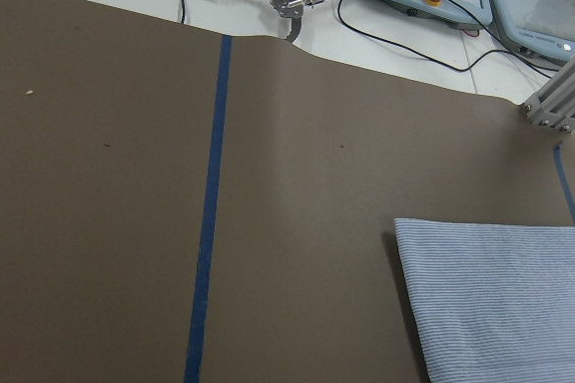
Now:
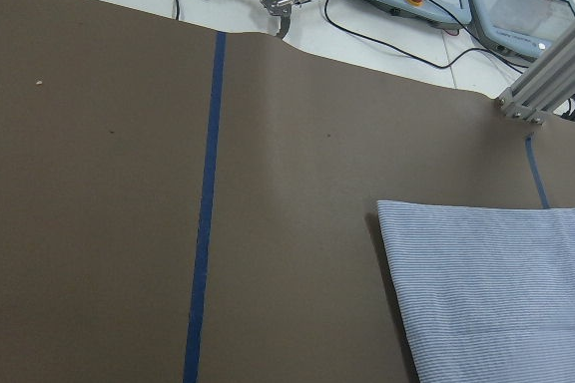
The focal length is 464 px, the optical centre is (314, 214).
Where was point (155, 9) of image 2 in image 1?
[159, 12]
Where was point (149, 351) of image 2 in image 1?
out of view
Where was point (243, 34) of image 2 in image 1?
[250, 37]
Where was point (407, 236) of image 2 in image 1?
[428, 258]
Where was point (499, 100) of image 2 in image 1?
[525, 106]
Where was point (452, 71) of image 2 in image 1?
[472, 74]
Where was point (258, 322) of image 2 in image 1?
[263, 357]
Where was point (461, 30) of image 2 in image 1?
[482, 31]
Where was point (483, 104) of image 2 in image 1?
[507, 110]
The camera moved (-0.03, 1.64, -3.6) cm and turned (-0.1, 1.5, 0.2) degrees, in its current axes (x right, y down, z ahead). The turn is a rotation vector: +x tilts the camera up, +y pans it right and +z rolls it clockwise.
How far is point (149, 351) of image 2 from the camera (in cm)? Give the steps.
In image 1: out of view, so can't triangulate
Estimated depth ≈ 32.8 cm
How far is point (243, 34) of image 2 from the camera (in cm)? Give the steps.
In image 1: (250, 37)
Lens distortion: small
Corrected for the turn = (250, 37) rotated by (0.1, -1.5, -0.2) degrees = (237, 36)
Shift in x = 237 - 243 = -6 px, too small to triangulate
Estimated depth ≈ 51.5 cm
